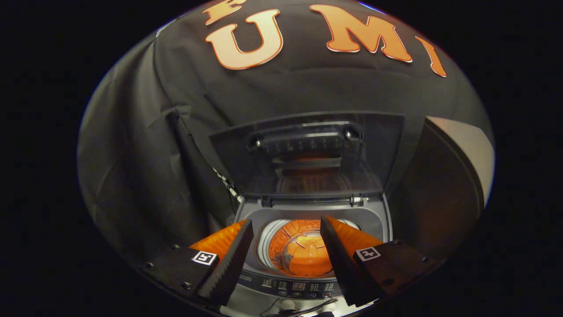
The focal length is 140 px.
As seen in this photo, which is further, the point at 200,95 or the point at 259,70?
the point at 200,95

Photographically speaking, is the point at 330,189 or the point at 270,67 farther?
the point at 270,67

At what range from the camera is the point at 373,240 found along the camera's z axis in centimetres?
8.3

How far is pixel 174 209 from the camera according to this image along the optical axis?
504mm

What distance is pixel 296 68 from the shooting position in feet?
1.27

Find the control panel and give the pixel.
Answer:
(299, 286)

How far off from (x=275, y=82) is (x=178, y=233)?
89.9 centimetres

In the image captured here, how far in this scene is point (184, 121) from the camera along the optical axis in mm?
493

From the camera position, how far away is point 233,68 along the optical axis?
40.6cm

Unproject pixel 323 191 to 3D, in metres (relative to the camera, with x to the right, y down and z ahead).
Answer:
(0.081, 0.068, 0.298)

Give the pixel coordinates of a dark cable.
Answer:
(303, 310)

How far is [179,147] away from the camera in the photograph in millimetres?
518

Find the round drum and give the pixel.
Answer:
(303, 251)

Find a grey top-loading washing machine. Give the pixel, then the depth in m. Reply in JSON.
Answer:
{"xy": [374, 219], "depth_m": 0.252}

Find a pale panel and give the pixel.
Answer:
(466, 145)

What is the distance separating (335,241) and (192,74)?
30.27 inches

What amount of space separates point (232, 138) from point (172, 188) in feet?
1.73

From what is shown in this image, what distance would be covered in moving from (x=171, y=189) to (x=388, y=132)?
782mm

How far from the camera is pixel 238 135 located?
0.24 meters

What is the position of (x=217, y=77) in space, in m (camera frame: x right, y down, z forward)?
(-0.285, -0.413, 0.445)

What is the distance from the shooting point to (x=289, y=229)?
0.35 meters

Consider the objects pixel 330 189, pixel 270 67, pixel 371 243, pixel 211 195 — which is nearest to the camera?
pixel 371 243
